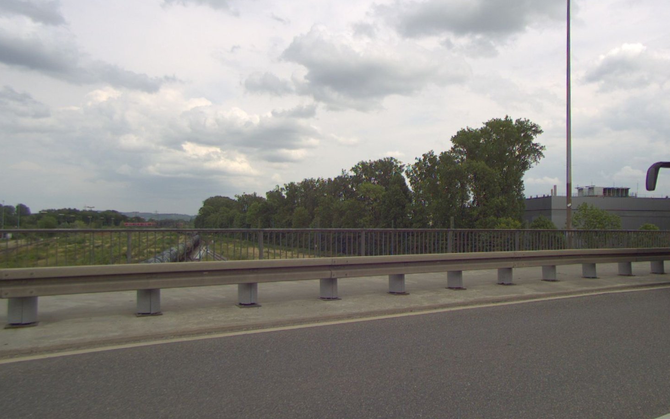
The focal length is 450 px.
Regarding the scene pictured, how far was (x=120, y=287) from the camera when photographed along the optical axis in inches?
282

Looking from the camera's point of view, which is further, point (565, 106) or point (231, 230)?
point (565, 106)

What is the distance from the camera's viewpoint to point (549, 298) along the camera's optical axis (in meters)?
7.55

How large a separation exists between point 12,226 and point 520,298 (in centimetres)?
835

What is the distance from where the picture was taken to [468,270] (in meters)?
10.1

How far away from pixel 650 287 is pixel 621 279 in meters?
0.65

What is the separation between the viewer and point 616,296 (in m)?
7.96

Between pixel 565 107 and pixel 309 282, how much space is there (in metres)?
11.0

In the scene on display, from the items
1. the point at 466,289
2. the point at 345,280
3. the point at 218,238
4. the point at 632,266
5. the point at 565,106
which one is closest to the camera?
the point at 466,289

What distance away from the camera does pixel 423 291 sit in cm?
750

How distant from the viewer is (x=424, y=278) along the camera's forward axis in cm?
882

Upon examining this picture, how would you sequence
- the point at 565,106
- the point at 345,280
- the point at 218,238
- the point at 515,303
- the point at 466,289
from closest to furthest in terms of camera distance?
the point at 515,303 < the point at 466,289 < the point at 345,280 < the point at 218,238 < the point at 565,106

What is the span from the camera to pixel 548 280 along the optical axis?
9014 mm

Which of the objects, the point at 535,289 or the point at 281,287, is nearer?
the point at 281,287

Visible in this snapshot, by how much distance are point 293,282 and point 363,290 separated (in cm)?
136

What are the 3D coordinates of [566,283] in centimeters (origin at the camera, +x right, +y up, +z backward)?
(456, -140, -878)

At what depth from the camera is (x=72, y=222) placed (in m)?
7.84

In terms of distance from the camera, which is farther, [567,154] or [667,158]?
[567,154]

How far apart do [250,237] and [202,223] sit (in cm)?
104

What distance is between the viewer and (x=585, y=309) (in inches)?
263

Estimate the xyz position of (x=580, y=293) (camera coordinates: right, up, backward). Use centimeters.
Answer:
(441, -146, -802)

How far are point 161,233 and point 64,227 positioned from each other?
61.2 inches

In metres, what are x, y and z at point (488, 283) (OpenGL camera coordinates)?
(2.88, -1.33, -8.40)
